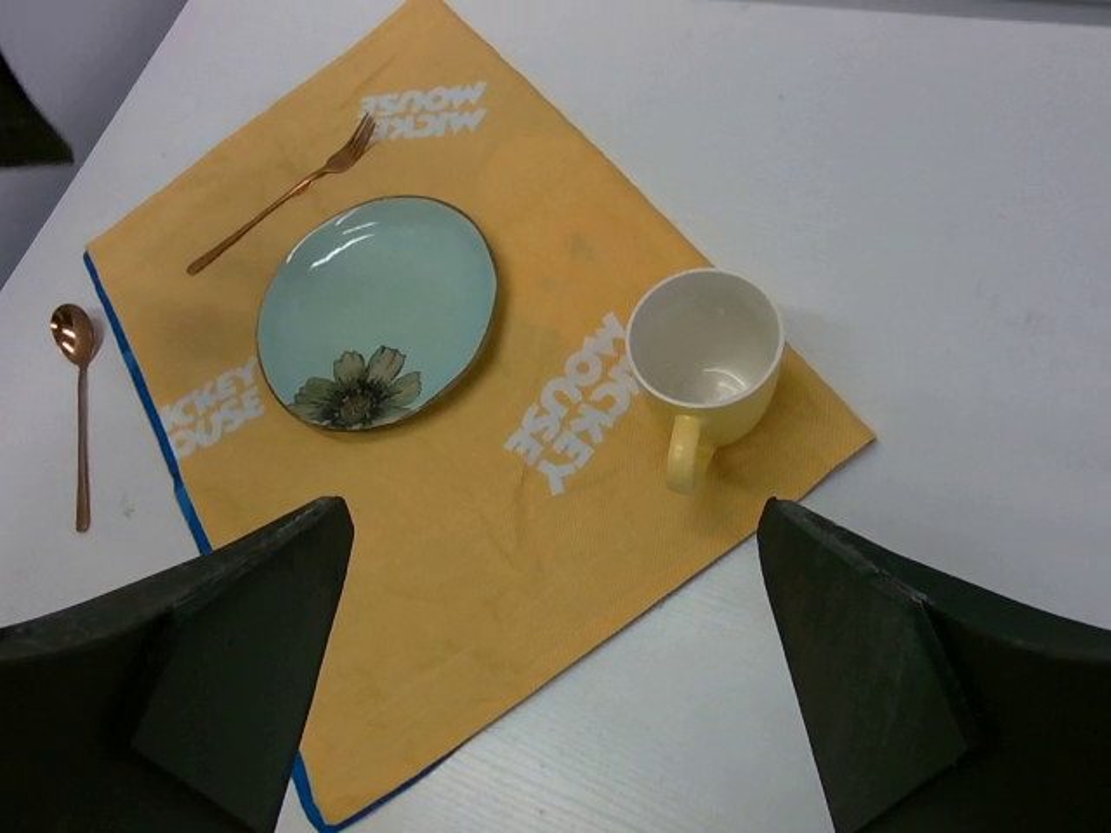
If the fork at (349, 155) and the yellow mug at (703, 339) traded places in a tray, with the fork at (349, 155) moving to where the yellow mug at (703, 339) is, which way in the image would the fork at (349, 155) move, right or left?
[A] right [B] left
[A] right
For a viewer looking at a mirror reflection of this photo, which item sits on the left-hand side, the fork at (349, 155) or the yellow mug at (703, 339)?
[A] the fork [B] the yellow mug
[B] the yellow mug
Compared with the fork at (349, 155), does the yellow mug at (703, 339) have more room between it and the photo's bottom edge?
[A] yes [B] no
[B] no
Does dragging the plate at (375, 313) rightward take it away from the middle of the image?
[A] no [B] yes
[A] no
